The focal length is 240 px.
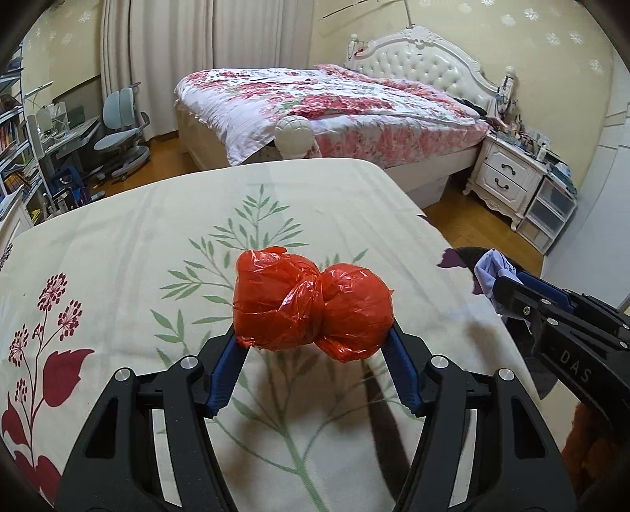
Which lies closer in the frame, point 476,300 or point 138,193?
point 476,300

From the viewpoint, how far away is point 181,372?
0.06 meters

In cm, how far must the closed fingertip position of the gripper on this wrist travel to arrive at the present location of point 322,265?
7.2

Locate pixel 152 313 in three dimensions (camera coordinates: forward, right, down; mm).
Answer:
(149, -123, 44)

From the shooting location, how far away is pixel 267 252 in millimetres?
102

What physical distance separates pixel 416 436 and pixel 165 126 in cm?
298.2

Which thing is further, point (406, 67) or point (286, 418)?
point (406, 67)

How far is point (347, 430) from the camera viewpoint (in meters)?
0.11

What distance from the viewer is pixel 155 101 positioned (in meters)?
1.74

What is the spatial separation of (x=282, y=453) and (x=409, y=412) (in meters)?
0.08

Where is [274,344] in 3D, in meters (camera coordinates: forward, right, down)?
(0.092, -0.017, 0.036)

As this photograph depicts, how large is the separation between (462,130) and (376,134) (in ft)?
2.55

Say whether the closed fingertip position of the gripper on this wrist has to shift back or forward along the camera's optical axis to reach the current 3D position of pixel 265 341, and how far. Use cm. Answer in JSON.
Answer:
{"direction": "back", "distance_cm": 4.0}

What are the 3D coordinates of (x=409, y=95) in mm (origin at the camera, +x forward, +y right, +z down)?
(1279, 622, -1062)

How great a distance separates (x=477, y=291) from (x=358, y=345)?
17.3 centimetres

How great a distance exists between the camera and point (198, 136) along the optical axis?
128.0 cm

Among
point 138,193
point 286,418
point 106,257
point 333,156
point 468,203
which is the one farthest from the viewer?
point 468,203

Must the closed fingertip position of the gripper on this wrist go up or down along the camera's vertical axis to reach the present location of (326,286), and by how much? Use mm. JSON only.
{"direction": "up", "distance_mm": 21}

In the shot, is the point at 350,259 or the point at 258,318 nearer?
the point at 258,318

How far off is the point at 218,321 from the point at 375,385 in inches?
4.40

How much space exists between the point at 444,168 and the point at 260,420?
1.44 m

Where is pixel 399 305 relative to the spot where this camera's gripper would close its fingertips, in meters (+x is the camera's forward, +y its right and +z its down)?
(0.046, 0.064, 0.004)

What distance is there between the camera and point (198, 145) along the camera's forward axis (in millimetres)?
1351

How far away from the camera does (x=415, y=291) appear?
18.6 cm

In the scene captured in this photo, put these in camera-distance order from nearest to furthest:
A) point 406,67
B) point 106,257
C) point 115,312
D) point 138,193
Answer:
point 115,312 < point 106,257 < point 138,193 < point 406,67

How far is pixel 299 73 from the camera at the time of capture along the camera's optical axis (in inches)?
67.84

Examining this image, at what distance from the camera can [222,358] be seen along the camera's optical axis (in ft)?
0.25
